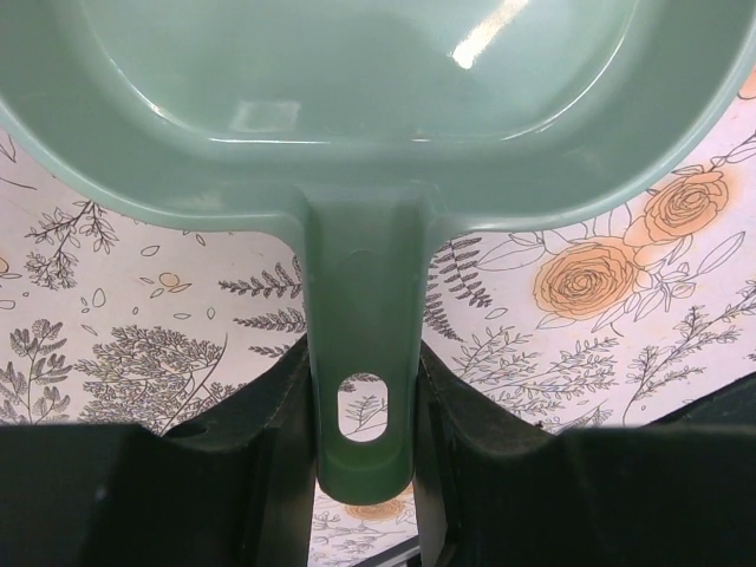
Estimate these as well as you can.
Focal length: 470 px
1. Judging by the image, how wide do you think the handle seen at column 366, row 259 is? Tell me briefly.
The handle seen at column 366, row 259: about 2.5 cm.
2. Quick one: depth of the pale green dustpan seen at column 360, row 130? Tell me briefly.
Approximately 12.0 cm.
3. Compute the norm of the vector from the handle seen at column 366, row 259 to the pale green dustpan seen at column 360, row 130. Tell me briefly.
approx 4.2 cm
